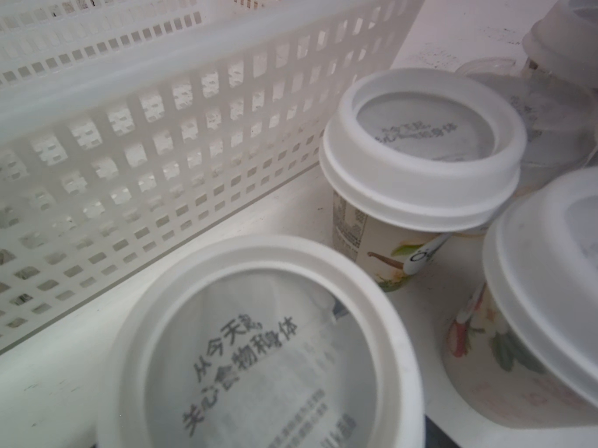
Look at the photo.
If this image were projected onto a thin translucent screen, which side of the cup lid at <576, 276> would the yogurt cup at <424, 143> seem to be on, left or right, to someone standing beside the projector? Answer: Left.
To shift a digital zoom from framing the yogurt cup to framing the cup lid, which horizontal direction must the view pan in the image, left or right? Answer: Right.
Where should a robot be, right or left of the white basket at <112, 157>, to push it away from the side edge of the picture it's nearest? Answer: Left.
Suppose a lens blur is added that grows stronger with distance from the camera. Which of the cup lid or the yogurt cup would be less blurred? Answer: The cup lid.
Suppose a depth-based mist overlay is applied to the picture. Which of the cup lid or the yogurt cup would be hidden less by the mist? Answer: The cup lid.
